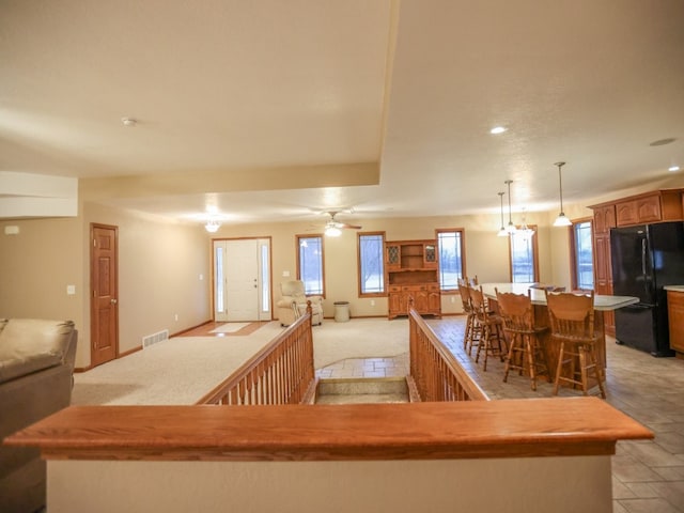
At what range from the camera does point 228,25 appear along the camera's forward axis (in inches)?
67.0

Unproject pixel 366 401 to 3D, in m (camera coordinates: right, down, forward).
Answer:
(0.28, 1.70, 3.85)

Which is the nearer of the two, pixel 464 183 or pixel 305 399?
pixel 305 399

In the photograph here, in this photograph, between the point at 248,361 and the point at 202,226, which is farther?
the point at 202,226

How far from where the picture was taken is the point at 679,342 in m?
4.27

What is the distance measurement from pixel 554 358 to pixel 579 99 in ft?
8.93

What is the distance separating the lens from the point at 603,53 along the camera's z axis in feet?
5.70

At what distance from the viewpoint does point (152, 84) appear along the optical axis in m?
2.24

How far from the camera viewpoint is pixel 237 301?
27.3 ft

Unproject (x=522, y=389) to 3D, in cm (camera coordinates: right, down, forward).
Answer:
(194, 143, 353)

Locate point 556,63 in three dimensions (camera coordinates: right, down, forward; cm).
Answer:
(118, -106, 180)

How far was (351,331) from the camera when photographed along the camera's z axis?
668 cm

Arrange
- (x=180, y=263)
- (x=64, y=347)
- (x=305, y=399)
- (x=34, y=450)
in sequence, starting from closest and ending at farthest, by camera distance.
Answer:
1. (x=34, y=450)
2. (x=64, y=347)
3. (x=305, y=399)
4. (x=180, y=263)

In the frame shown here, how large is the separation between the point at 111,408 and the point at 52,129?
3153mm

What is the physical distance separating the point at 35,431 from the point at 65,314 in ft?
16.1

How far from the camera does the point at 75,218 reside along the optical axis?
15.1ft

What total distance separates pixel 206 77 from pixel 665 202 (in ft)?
19.0

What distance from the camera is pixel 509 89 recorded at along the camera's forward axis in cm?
205

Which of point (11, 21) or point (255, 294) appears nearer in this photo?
point (11, 21)

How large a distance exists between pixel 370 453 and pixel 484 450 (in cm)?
27

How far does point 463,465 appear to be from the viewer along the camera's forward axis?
774 millimetres

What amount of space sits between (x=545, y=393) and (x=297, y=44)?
12.6 feet

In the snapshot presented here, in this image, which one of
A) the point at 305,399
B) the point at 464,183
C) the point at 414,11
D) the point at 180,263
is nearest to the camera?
the point at 414,11
